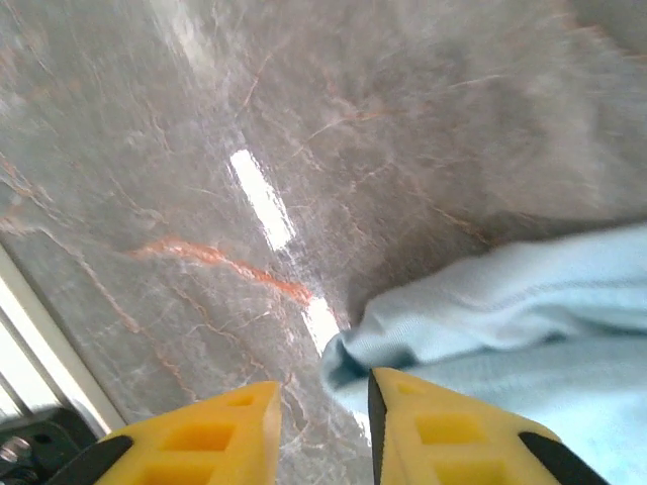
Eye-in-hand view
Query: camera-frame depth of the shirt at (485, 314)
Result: About 11.9 cm
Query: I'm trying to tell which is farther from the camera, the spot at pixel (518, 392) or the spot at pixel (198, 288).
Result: The spot at pixel (198, 288)
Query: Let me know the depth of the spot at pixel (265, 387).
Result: About 8.6 cm
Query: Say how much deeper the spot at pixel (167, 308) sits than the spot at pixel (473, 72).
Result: About 5.5 cm
